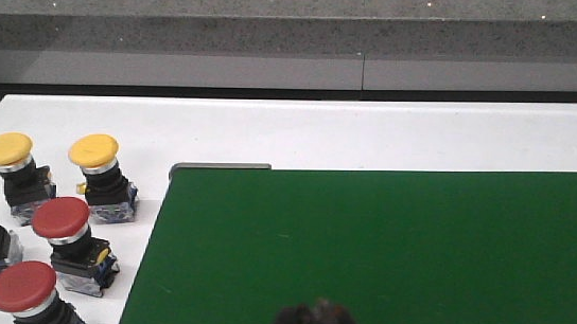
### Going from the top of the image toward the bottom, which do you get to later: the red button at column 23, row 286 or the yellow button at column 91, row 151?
the red button

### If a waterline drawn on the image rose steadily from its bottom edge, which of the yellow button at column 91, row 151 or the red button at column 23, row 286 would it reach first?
the red button

